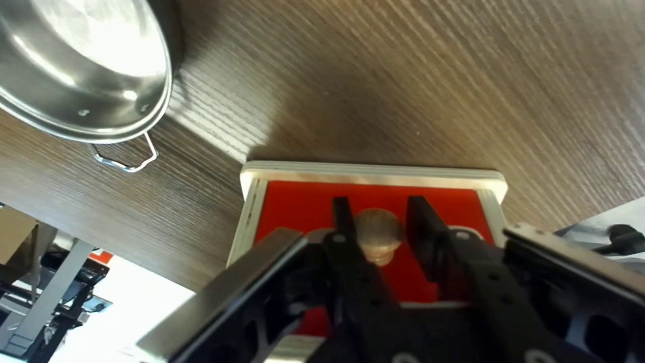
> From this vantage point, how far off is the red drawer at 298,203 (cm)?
19.9
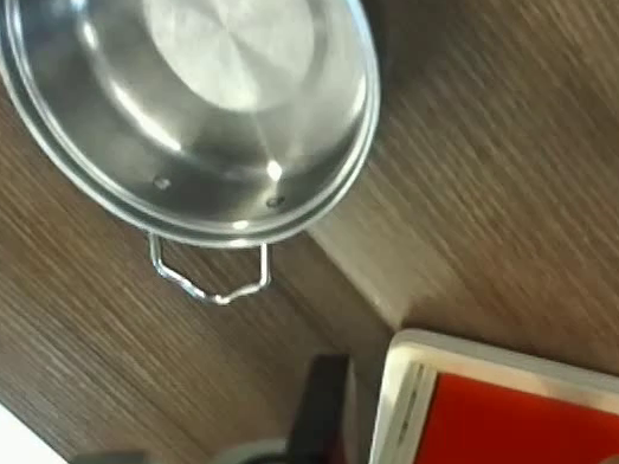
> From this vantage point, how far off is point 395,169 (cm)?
24.9
